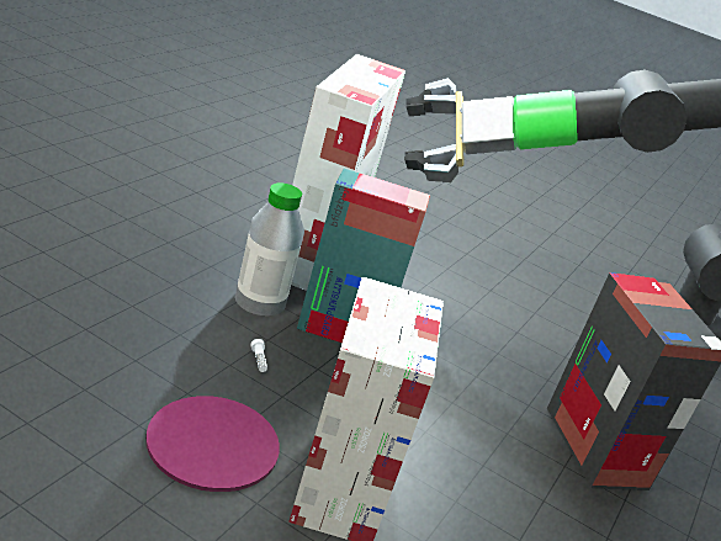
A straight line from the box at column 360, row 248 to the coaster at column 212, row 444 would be 22.6 centimetres long.
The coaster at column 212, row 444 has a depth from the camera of 68.7 centimetres.
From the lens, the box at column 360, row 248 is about 80.4 centimetres away.
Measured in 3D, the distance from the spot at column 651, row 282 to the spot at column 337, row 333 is 29.3 centimetres.
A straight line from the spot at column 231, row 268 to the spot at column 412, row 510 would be 35.0 centimetres long.
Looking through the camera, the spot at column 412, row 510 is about 68.5 centimetres away.
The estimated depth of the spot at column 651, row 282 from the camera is 77.4 centimetres.
